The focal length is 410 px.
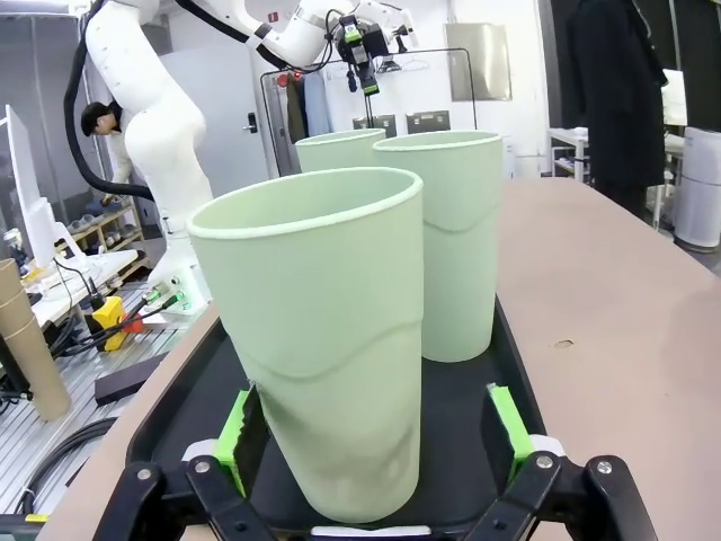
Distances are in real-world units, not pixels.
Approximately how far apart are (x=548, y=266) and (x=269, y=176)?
154.23 inches

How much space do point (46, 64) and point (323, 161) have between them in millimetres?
3485

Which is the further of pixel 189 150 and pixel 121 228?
pixel 121 228

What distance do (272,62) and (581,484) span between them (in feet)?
2.952

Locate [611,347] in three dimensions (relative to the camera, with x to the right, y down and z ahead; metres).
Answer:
(0.194, 0.052, 0.280)

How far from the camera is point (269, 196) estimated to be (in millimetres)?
178

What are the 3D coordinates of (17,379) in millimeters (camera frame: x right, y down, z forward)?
(-479, 134, 403)

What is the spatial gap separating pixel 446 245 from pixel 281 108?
13.069 feet

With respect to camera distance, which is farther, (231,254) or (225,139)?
(225,139)

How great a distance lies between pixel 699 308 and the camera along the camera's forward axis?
11.71 inches

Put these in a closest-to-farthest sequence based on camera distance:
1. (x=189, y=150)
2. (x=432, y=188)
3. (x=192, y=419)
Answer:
1. (x=432, y=188)
2. (x=192, y=419)
3. (x=189, y=150)

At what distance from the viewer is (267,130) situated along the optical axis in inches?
150.17

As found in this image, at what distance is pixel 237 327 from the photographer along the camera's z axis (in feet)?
0.431

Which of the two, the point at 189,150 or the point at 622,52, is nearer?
the point at 189,150

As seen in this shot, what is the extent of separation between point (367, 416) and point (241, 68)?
13.911 feet

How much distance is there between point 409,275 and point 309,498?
0.134 m

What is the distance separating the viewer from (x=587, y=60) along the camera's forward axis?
167.6 cm

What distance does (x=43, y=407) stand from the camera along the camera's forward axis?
465 mm

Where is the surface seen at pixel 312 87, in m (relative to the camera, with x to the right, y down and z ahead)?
(-0.495, -1.811, 3.506)

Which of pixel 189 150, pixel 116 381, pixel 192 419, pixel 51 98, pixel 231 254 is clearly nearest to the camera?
pixel 231 254

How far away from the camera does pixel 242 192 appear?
6.70 inches

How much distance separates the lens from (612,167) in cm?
173.5

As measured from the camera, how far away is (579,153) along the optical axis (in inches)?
97.53
